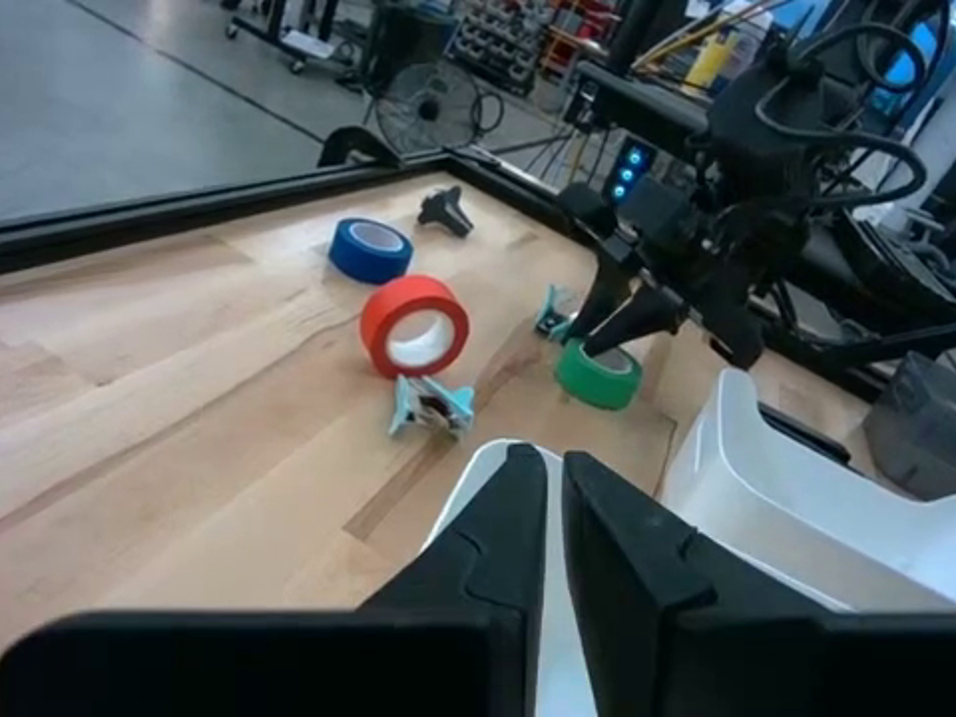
Is the blue tape roll at pixel (373, 249)'s width under 10 centimeters? Answer in JSON. Answer: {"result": true}
Is the red tape roll at pixel (425, 347)'s width under 10 centimeters? Answer in JSON. Answer: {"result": true}
Estimate how far from the lens the red tape roll at pixel (425, 347) is. In centimeters, please. Answer in JSON. Answer: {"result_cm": 40.9}
